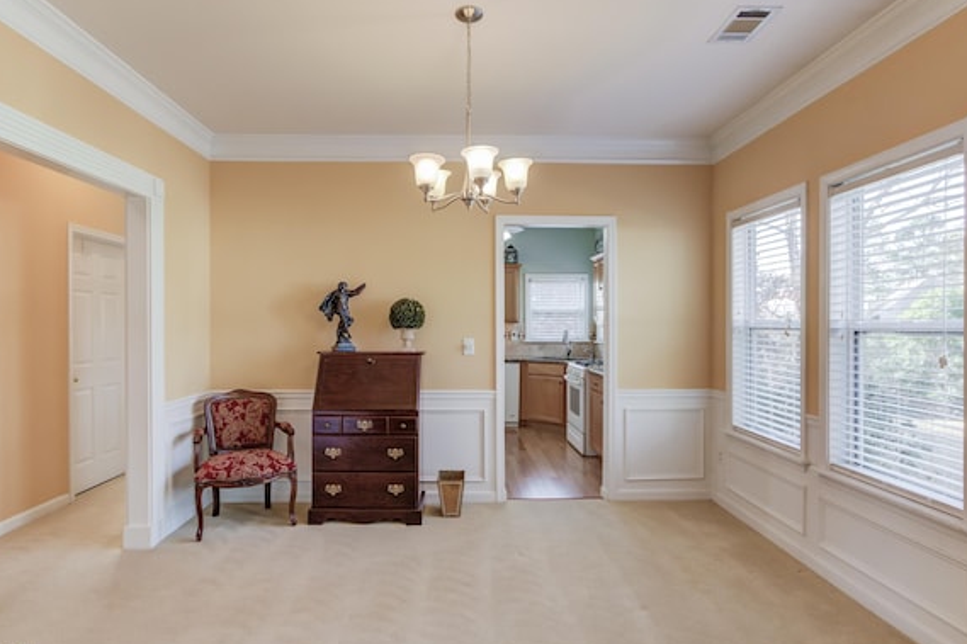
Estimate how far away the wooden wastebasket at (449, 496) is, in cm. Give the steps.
Edges: (451, 470), (449, 517)
True size ≈ 32.7 cm
Apparent size = sqrt((451 - 449)^2 + (517 - 470)^2) = 47 px
Focal length ≈ 560 px
Distance = focal length * true size / apparent size = 560 * 32.7 / 47 = 389.6 cm
